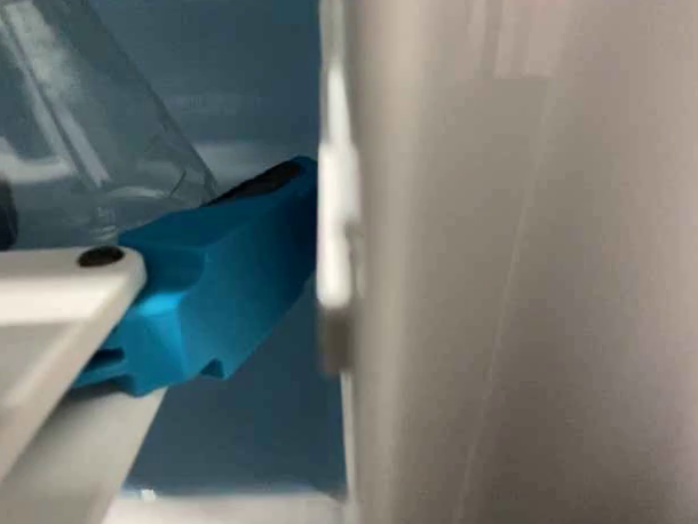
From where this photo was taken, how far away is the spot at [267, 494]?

around 0.186m

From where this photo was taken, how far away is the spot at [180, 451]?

around 0.190m

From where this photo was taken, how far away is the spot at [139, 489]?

around 0.188m

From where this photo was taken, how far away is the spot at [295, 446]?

around 0.191m

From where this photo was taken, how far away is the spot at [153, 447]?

around 0.191m

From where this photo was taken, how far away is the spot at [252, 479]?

around 0.188m

